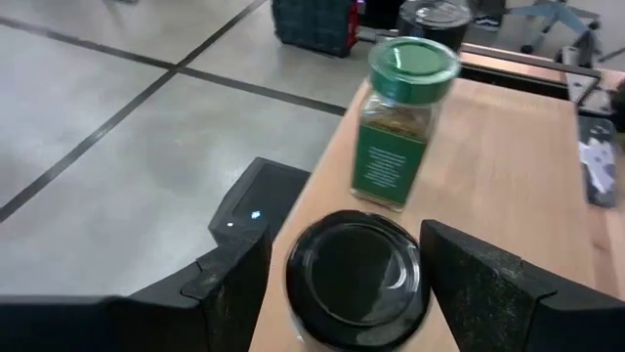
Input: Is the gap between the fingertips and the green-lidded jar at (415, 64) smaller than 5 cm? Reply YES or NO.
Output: NO
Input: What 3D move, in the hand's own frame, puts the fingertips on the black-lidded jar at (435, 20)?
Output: 6.2 cm right, 8.1 cm up, 11.4 cm forward
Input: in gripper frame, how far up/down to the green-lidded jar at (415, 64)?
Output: 5.6 cm up
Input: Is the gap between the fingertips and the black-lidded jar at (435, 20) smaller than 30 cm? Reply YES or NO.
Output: YES
